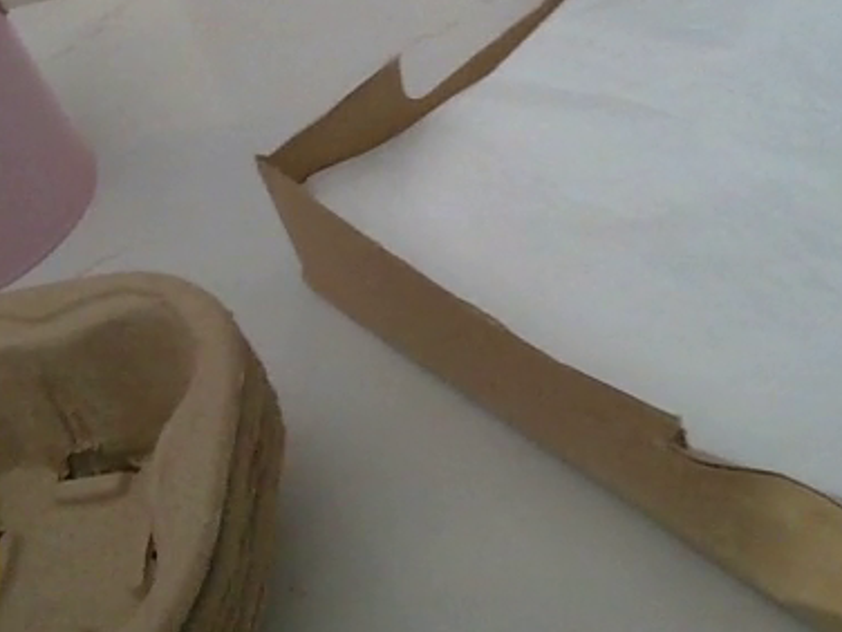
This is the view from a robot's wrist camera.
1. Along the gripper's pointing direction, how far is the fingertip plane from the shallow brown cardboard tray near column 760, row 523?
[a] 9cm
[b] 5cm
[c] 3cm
[b] 5cm
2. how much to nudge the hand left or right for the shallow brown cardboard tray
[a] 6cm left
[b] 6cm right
[b] 6cm right
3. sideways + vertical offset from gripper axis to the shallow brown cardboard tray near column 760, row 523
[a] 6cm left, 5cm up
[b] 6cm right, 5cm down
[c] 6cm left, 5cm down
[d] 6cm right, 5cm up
[b] 6cm right, 5cm down
